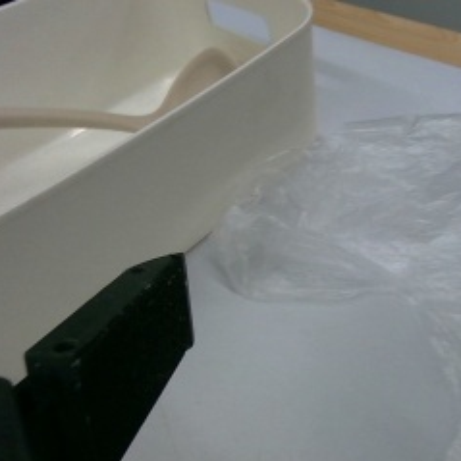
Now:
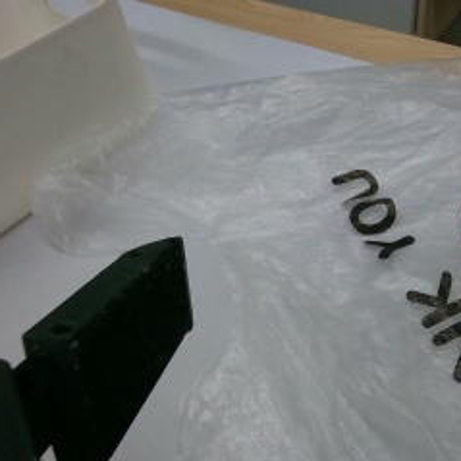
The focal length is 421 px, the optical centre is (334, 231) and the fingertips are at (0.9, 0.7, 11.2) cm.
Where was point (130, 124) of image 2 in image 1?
[311, 155]
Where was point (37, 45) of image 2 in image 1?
[250, 72]
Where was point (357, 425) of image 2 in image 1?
out of view
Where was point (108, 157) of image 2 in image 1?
[288, 190]
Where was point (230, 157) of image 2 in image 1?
[424, 200]
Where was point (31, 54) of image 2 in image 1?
[244, 82]
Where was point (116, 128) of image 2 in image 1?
[296, 158]
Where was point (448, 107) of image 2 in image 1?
out of view
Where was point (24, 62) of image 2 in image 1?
[236, 91]
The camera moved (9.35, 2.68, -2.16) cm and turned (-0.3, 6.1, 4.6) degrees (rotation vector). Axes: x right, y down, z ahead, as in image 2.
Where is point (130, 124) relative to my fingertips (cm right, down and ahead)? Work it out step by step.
Match in image 1: (311, 155)
Lens distortion: small
Corrected for the turn = (311, 155) rotated by (0.3, -6.1, -4.6) degrees = (259, 156)
Disparity in x = 259 - 130 = 129 px
Pixels from centre = 259 - 334 = -75 px
Depth = (focal length * move right - pixels from centre * move ahead) / disparity = (421 * 9.35 - (-75) * (-2.16)) / 129 = (3936.35 - 162) / 129 = 3774.35 / 129 = 29.3 cm
Right of the camera: about -14.4 cm
Down from the camera: about -7.5 cm
From the fingertips = (right, down, depth) - fingertips = (-14.4, -7.5, 29.3) - (0.9, 0.7, 11.2) = (-15.3, -8.2, 18.1) cm
Between the fingers? no
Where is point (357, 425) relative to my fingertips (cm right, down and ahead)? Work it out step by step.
Match in image 1: out of view, so can't triangulate
Estimated depth: about 18.2 cm
Right of the camera = (x - centre x) * depth / focal length = (357 - 334) * 18.2 / 421 = 1.0 cm
Down from the camera = (y - centre y) * depth / focal length = (425 - 231) * 18.2 / 421 = 8.4 cm
From the fingertips = (right, down, depth) - fingertips = (1.0, 8.4, 18.2) - (0.9, 0.7, 11.2) = (0.1, 7.7, 7.0) cm
Between the fingers? no
